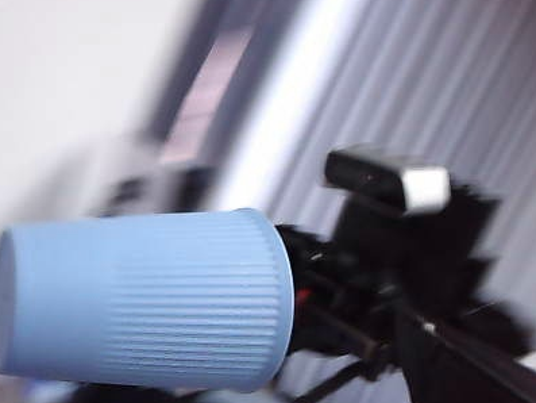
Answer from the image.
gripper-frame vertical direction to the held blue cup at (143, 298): Down.
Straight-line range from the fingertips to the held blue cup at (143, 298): 0.109 metres.
